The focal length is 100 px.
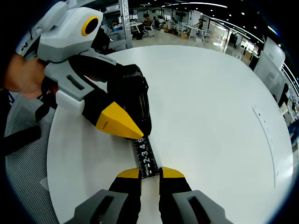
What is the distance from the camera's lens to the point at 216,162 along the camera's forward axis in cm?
12.4

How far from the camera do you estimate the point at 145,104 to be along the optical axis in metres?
0.114

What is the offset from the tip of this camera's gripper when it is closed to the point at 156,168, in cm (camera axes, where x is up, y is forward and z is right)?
(0.0, -1.6, 0.2)

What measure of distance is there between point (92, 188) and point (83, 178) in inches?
0.90

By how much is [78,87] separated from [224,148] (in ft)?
0.762

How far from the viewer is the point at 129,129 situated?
96 mm

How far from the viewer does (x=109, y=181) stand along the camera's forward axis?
115 mm

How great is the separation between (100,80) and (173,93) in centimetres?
14.2

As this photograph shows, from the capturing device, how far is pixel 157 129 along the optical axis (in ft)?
0.516

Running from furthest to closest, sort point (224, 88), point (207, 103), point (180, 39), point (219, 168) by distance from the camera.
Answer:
point (180, 39), point (224, 88), point (207, 103), point (219, 168)

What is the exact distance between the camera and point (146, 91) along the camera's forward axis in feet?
0.369

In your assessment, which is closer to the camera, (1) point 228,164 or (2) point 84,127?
(1) point 228,164

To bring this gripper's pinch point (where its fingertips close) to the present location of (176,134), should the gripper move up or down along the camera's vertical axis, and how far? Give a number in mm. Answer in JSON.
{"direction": "up", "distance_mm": 37}

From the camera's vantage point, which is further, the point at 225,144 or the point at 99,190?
the point at 225,144

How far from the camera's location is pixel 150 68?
0.246 m

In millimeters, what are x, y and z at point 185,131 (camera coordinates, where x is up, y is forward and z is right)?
(-22, 154, 56)

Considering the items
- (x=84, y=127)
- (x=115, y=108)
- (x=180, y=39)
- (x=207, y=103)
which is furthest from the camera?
(x=180, y=39)

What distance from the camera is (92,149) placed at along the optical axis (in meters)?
0.140

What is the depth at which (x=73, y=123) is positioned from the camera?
0.544ft

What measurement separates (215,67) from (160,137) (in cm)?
33.1

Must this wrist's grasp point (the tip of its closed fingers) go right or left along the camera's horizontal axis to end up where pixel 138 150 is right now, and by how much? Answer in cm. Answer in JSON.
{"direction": "left", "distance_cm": 2.1}

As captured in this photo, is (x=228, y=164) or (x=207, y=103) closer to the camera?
(x=228, y=164)

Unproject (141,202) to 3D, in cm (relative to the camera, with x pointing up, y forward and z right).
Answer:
(-11.7, 10.0, -1.3)

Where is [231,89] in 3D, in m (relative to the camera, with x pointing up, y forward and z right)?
(0.087, 0.212, 0.236)

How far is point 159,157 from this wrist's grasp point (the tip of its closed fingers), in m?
0.013

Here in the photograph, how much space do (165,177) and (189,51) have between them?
452 mm

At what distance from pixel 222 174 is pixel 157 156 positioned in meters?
0.116
